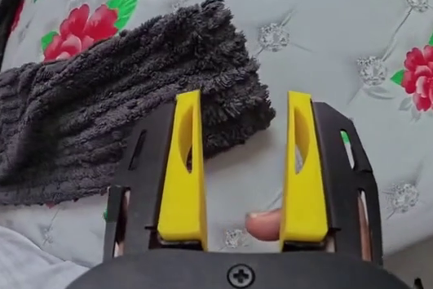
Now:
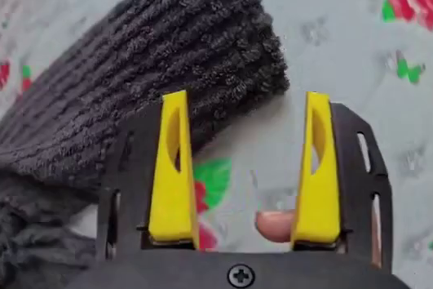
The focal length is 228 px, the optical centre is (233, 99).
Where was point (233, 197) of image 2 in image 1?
[136, 17]
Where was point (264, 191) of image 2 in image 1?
[163, 5]
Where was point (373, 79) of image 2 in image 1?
out of view
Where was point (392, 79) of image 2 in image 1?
out of view
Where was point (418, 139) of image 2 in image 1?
out of view
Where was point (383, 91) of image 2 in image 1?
out of view
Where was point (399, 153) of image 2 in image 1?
out of view
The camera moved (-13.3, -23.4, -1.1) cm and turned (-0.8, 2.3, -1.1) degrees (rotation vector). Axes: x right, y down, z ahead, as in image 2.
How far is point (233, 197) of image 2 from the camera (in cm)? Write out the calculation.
Same point in image 1: (136, 17)
Lens distortion: too large to triangulate
Estimated depth ≈ 27.3 cm
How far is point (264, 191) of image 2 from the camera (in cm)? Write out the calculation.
Same point in image 1: (163, 5)
Lens distortion: too large to triangulate
Estimated depth ≈ 26.7 cm
